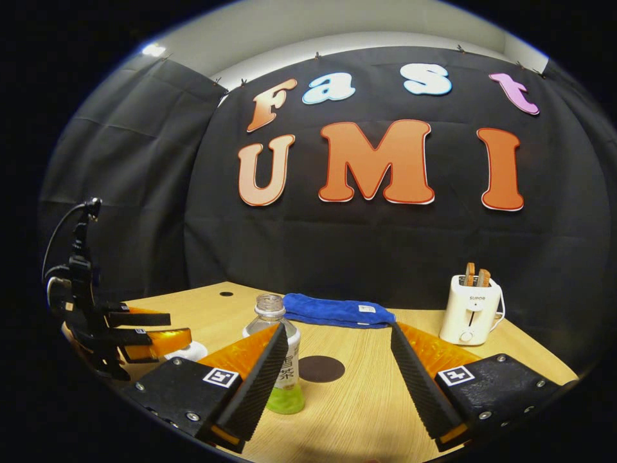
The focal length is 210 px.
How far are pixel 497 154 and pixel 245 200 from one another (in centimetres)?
89.0

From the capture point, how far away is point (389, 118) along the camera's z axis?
523mm

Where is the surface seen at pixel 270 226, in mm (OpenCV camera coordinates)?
(-136, -20, 720)

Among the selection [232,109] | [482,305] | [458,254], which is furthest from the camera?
[232,109]

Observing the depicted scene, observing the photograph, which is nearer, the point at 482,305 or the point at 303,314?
the point at 482,305

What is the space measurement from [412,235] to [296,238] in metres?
0.36

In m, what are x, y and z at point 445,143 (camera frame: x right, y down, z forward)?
(0.379, -0.292, 0.442)

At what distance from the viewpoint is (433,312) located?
48.2cm

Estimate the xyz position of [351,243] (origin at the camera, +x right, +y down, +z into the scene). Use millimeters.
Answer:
(123, 39, 585)

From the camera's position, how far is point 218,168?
0.88 metres

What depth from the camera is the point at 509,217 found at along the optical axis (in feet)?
1.16

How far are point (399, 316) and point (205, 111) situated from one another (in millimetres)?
1551

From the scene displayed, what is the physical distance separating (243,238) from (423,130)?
2.497 feet

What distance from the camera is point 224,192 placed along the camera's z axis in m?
0.84

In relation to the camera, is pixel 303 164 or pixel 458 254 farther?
pixel 303 164

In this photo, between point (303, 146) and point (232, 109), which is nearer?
point (303, 146)

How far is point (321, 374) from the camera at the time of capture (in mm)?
292

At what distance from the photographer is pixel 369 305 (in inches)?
21.94

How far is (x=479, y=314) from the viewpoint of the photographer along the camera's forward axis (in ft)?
0.87

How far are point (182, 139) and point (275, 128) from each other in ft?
1.96

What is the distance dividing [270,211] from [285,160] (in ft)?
0.70

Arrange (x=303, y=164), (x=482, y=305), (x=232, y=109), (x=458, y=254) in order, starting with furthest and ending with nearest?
(x=232, y=109), (x=303, y=164), (x=458, y=254), (x=482, y=305)

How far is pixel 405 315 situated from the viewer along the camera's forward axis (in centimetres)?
49.7
